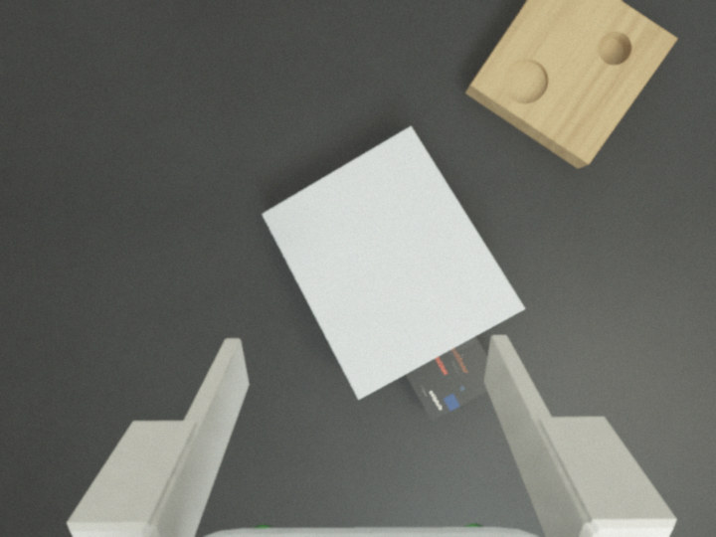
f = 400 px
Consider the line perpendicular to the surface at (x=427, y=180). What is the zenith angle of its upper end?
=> 11 deg
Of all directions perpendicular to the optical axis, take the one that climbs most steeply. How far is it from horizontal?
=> 4 deg
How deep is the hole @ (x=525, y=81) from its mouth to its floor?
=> 0.3 cm
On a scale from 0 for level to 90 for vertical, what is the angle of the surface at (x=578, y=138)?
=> 0 deg
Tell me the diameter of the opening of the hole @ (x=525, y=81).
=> 2.6 cm
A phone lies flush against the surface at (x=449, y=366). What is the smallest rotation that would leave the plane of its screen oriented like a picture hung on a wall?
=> 90 deg
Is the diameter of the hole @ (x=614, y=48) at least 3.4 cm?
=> No
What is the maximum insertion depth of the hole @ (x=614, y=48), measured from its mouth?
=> 0.7 cm
